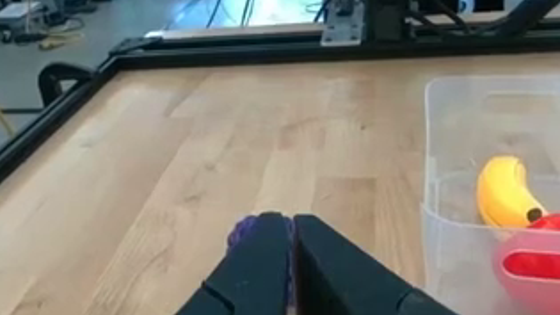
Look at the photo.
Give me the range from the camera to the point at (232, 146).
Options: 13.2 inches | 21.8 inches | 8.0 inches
21.8 inches
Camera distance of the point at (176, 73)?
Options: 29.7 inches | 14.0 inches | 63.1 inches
29.7 inches
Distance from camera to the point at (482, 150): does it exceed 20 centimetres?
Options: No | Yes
Yes
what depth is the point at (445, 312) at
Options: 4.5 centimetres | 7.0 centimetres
7.0 centimetres
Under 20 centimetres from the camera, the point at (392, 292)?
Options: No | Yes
Yes
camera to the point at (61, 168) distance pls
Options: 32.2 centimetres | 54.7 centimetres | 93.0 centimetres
54.7 centimetres
